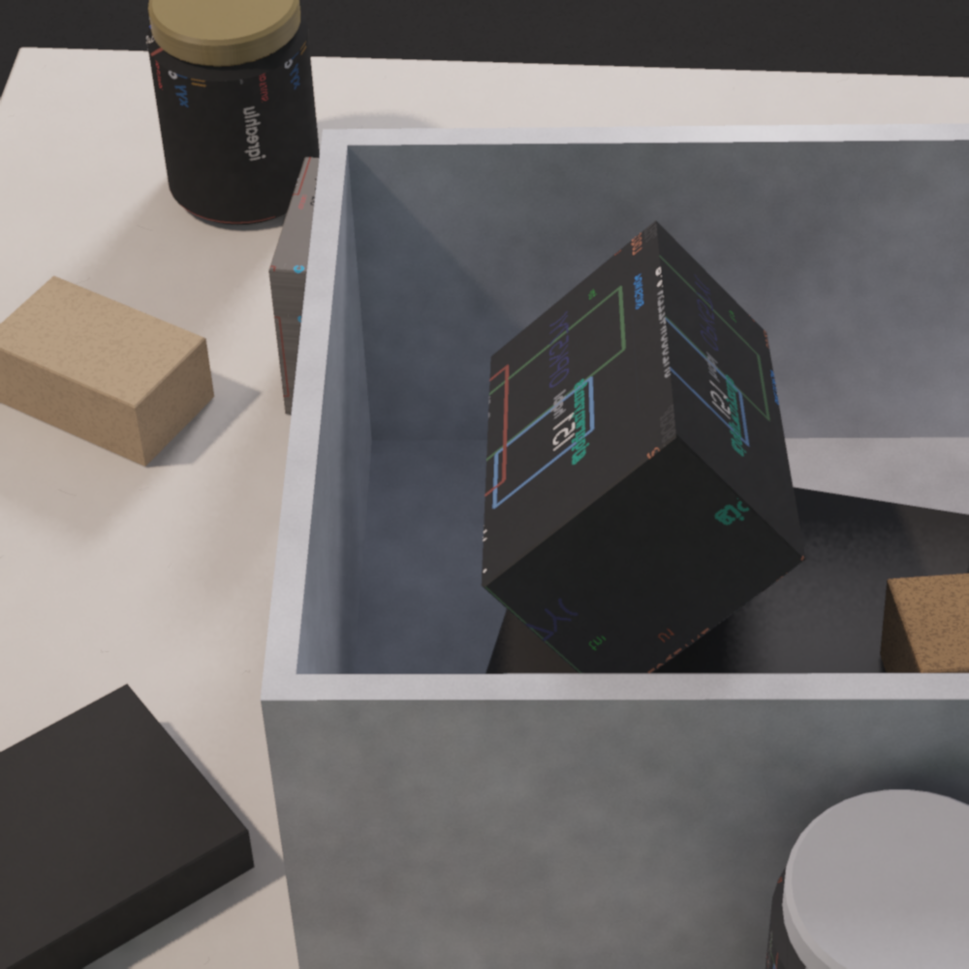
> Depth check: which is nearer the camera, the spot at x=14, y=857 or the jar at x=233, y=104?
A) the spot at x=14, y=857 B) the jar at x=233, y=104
A
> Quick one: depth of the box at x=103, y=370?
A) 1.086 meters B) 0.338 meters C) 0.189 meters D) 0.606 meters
A
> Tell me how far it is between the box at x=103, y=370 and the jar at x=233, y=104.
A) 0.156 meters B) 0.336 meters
A
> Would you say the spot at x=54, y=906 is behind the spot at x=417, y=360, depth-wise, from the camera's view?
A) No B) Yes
A
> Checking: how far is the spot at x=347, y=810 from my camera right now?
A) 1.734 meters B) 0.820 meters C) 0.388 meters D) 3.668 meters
B
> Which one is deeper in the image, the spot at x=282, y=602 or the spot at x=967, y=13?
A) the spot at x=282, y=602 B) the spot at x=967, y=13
B
